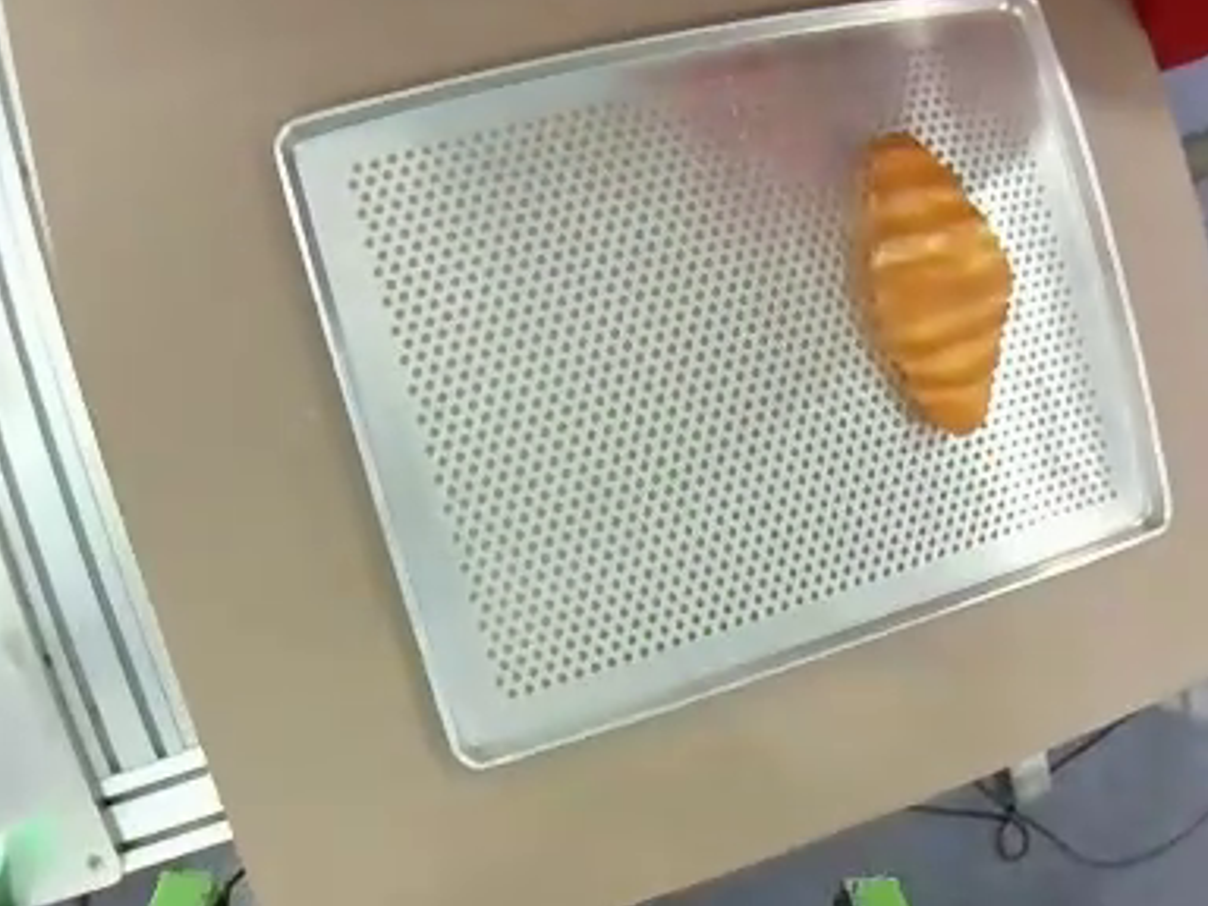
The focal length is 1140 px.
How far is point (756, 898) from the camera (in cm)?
154.0
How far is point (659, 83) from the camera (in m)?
0.506
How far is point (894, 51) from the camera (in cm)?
52.0
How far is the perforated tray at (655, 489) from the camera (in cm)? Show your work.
Physical size: about 30.9 cm
Opposite edges: (650, 41), (821, 653)
Size in the image = sqrt((821 - 650)^2 + (653 - 41)^2) = 635 px
Distance = focal length * physical size / size in the image = 1140 * 30.9 / 635 = 55.5 cm
